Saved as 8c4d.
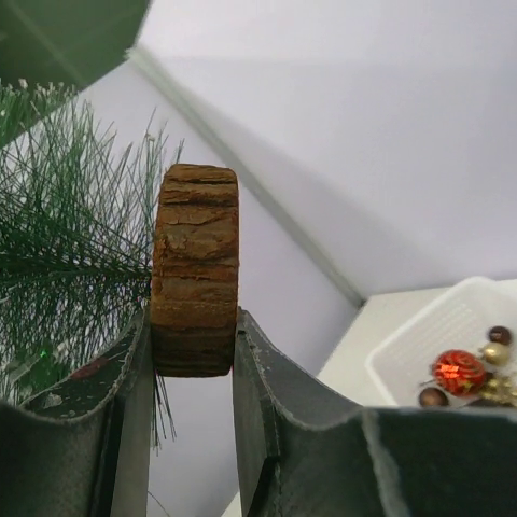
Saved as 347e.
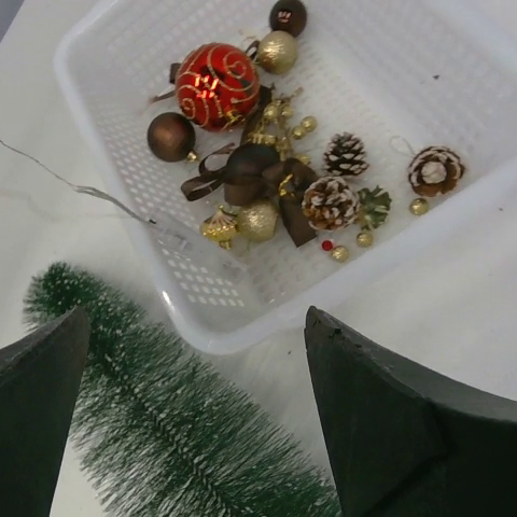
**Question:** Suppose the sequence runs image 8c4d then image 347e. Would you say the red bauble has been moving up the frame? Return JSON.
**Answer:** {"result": "yes"}

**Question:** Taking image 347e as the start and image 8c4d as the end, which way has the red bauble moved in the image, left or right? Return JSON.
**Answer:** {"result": "right"}

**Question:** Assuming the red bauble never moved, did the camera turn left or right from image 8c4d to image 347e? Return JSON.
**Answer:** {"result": "right"}

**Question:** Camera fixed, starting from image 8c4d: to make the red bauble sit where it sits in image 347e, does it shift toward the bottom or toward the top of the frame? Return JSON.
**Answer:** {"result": "toward the top"}

